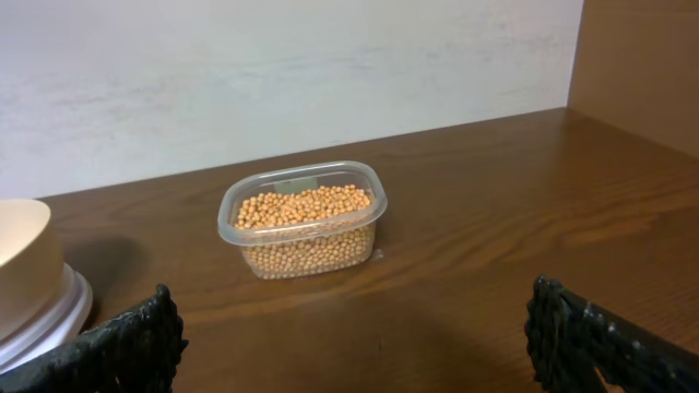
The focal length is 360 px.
Prompt: Give the lateral move that would center the gripper on the scale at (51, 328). (in millimeters) No need to be exact.
Response: 246 to the left

Prompt: I want to know how far the scale is from the camera. (in millimeters) No need to be exact. Just the number.
Response: 292

Prompt: Does the white bowl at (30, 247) lie left or right of the jaws?
Response: left

Prompt: From the tips of the fingers, how far forward along the approach axis is the white bowl, in millimeters? No need to be exact. Just the number.
Response: 155

